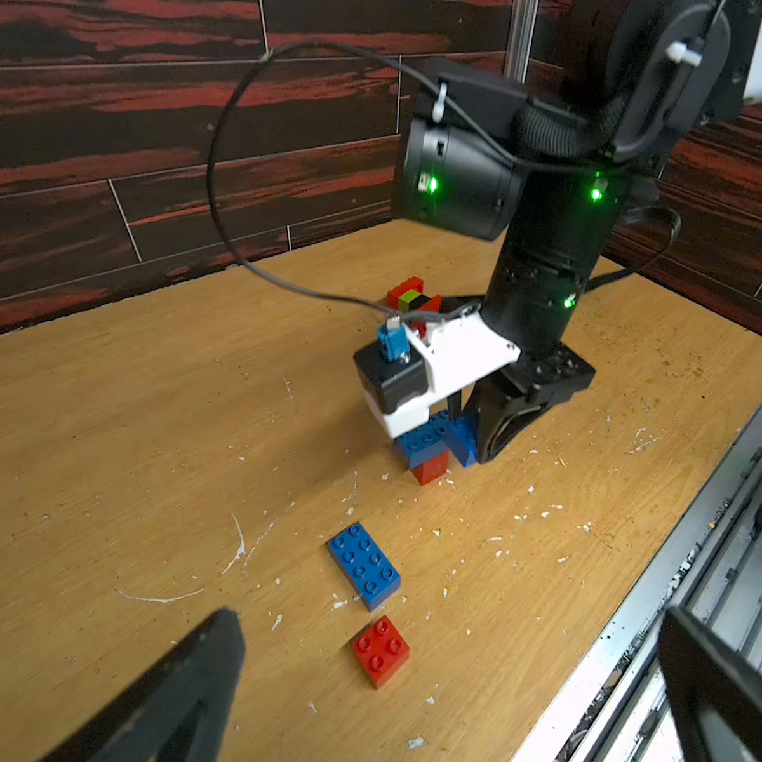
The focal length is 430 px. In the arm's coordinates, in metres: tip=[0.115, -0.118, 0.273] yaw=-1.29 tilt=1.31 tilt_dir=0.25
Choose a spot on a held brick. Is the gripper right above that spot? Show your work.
Held brick: at (463, 434)
Where the gripper would land: below the picture
Error right in the picture ≈ 0.033 m
Error up in the picture ≈ 0.189 m
Picture right, in the arm's axes = (cos(yaw), sin(yaw)) = (cos(-1.29), sin(-1.29)) = (0.277, -0.961)
Picture up, in the arm's axes = (-sin(yaw), cos(yaw)) = (0.961, 0.277)
Move = error right × picture right + error up × picture up = 0.033 × (0.277, -0.961) + 0.189 × (0.961, 0.277) = (0.191, 0.021) m
Goal = tip + move = (0.115, -0.118) + (0.191, 0.021) = (0.306, -0.097) m
Length of the move = √(0.191² + 0.021²) = 0.192 m
Lined up (within 0.02 m)? 0.192 ≥ 0.02, so no
